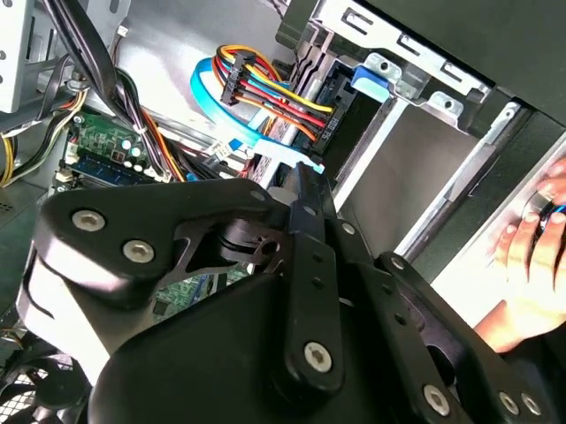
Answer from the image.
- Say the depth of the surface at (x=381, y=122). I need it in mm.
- roughly 167 mm
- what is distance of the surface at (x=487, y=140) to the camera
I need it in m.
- roughly 0.159 m
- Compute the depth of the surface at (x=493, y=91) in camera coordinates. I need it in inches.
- roughly 5.8 in
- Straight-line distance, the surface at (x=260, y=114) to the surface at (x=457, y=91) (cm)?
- roughly 13.6 cm
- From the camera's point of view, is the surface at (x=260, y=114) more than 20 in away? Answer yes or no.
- no
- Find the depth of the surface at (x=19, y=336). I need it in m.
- roughly 0.339 m
